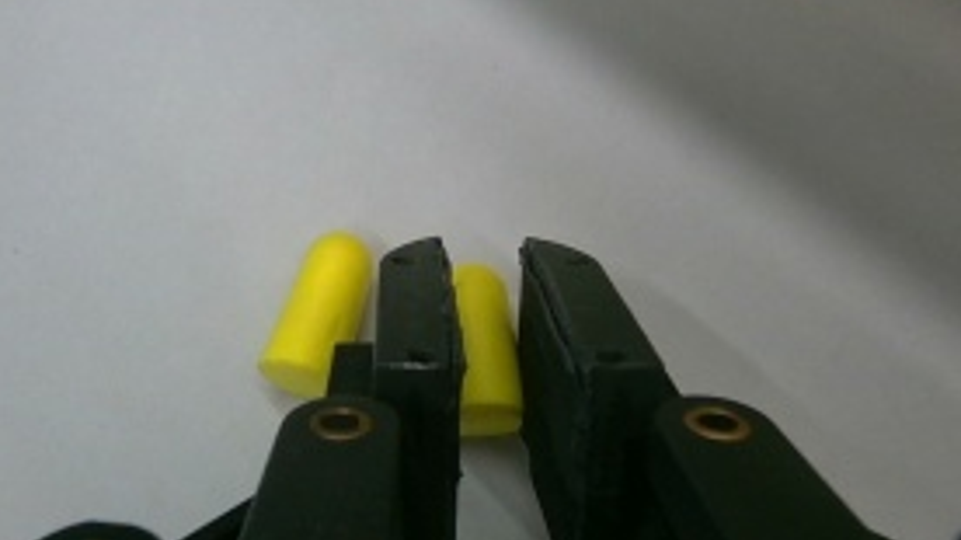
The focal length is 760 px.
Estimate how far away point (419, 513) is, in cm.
7.4
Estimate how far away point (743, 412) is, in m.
0.07
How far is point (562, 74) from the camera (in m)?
0.14
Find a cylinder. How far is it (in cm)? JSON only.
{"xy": [318, 322], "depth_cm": 9.0}
